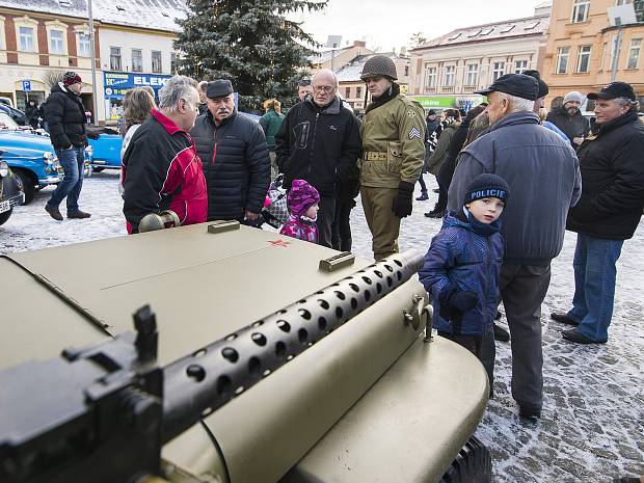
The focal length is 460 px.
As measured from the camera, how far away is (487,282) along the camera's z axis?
2621mm

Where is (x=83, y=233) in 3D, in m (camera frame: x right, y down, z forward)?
(-3.26, -0.11, 6.17)

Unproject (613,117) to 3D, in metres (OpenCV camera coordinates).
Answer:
(2.36, -1.00, 3.79)

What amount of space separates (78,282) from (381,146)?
3455 millimetres

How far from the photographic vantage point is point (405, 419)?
50.6 inches

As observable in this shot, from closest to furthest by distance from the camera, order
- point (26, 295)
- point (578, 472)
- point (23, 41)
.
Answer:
point (26, 295)
point (578, 472)
point (23, 41)

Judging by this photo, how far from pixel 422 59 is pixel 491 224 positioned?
154ft

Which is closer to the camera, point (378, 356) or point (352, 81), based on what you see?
point (378, 356)

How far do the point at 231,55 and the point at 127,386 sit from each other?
15346 mm

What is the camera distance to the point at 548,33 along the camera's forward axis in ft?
116

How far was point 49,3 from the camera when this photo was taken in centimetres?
3245

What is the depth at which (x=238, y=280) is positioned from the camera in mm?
1557

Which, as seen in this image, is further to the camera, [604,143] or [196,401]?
[604,143]

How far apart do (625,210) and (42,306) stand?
4029 mm

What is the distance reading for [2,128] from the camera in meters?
8.29

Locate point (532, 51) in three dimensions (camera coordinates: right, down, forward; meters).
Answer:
(16.93, -15.35, 37.45)

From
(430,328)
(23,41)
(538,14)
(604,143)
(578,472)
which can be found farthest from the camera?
(538,14)

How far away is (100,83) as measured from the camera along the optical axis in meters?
34.1

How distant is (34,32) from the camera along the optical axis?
31.3 meters

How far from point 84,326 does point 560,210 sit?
2573 millimetres

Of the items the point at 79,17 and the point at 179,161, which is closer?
the point at 179,161

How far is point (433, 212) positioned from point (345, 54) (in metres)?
53.5

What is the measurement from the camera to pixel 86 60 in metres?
34.2
